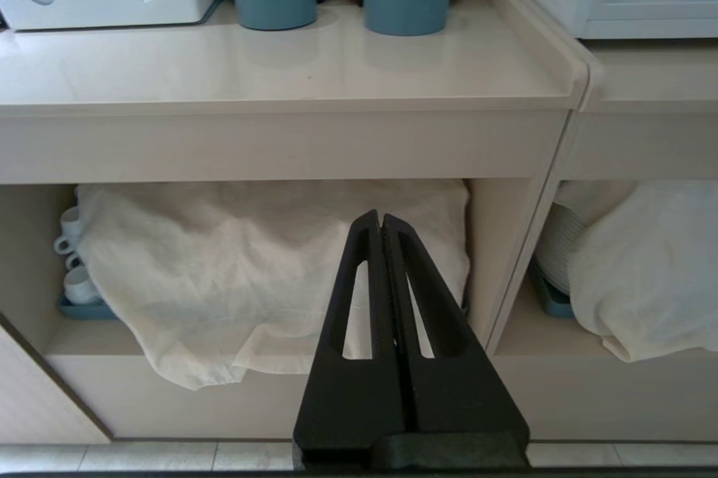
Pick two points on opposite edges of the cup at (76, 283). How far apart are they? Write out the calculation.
Real size ≈ 7.3 cm
Opposite edges: (70, 270), (87, 304)
Apparent size = sqrt((87 - 70)^2 + (304 - 270)^2) = 38 px
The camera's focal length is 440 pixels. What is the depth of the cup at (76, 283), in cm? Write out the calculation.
Depth = focal length * real size / apparent size = 440 * 7.3 / 38 = 84.5 cm
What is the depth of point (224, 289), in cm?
79.3
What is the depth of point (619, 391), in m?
0.873
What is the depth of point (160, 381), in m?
0.863
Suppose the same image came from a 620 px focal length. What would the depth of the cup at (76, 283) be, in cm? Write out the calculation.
Depth = focal length * real size / apparent size = 620 * 7.3 / 38 = 119.1 cm
